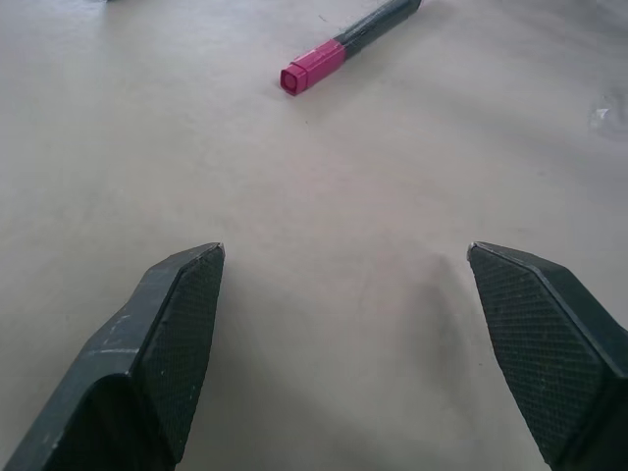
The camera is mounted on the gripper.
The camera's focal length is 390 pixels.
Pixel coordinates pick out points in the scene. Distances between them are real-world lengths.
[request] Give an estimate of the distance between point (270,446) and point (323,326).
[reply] 0.030 meters.
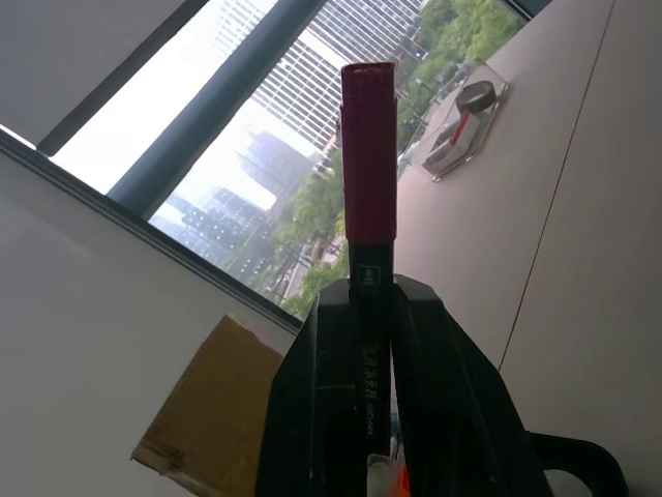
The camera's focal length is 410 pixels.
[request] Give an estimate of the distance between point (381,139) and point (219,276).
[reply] 0.646 meters.
